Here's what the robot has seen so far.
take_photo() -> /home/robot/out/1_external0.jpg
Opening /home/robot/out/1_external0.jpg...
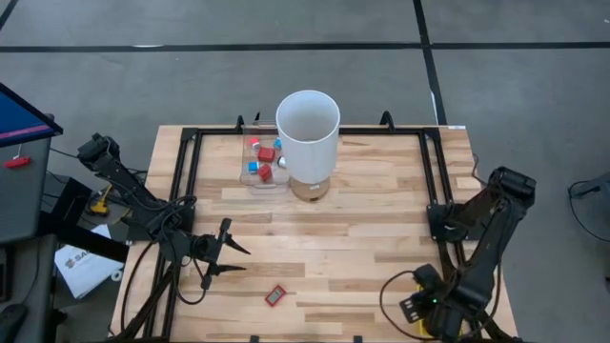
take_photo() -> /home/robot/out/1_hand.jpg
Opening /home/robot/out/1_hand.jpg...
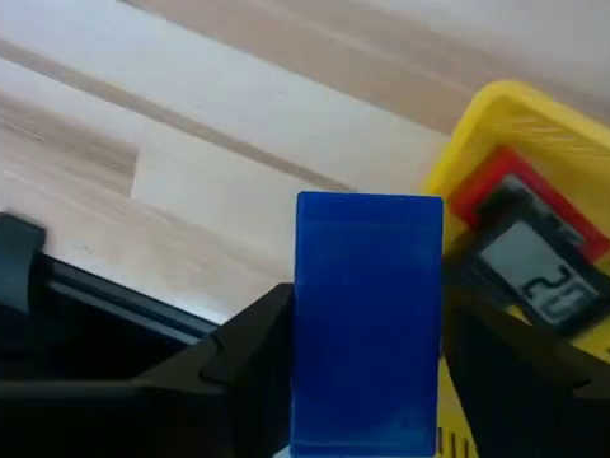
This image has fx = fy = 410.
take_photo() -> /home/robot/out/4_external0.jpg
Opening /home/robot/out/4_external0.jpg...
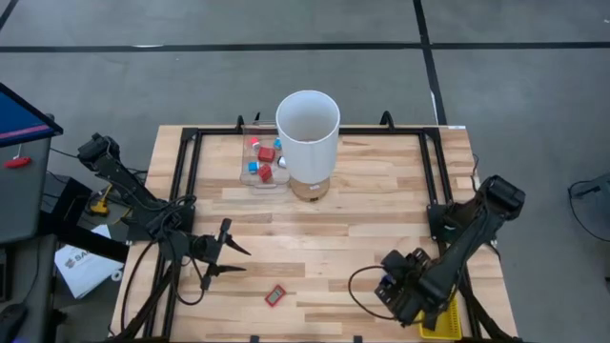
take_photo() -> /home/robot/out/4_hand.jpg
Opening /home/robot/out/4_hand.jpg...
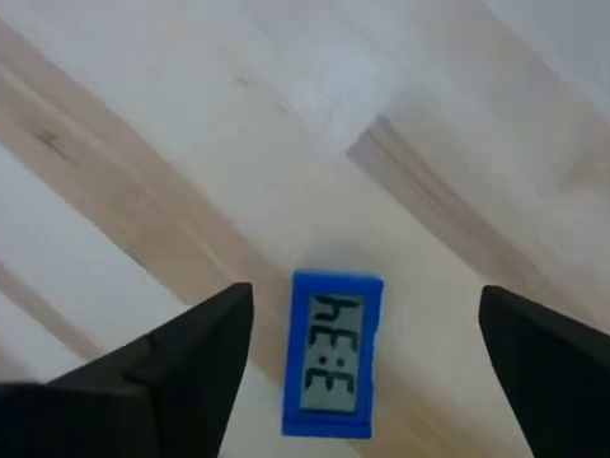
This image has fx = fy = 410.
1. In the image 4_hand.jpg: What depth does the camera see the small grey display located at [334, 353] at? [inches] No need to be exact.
6 inches
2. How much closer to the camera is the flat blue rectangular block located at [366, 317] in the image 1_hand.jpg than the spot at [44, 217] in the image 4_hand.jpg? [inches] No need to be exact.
3 inches
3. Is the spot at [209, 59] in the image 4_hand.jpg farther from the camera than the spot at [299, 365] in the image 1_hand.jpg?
yes
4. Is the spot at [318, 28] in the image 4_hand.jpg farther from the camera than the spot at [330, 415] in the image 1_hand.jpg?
yes
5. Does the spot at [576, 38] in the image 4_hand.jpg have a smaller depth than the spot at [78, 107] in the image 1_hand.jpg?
yes
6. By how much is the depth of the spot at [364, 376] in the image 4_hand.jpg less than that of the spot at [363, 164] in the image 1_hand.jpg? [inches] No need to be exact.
1 inch
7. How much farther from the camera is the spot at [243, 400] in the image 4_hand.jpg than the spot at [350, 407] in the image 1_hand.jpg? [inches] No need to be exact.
3 inches
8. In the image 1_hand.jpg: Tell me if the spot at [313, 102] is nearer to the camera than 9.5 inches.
yes
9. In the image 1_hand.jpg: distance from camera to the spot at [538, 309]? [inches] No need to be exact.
7 inches
